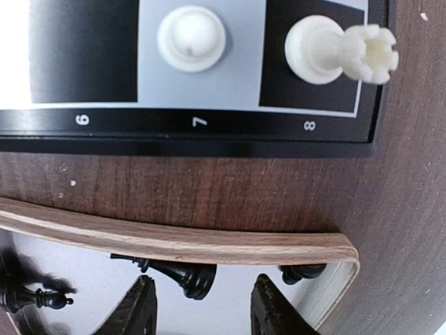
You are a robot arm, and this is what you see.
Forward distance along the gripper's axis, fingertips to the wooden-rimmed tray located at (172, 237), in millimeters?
8 mm from the fingertips.
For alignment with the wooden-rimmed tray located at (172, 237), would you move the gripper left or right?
The answer is left.
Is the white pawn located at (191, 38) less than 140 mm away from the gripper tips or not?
Yes
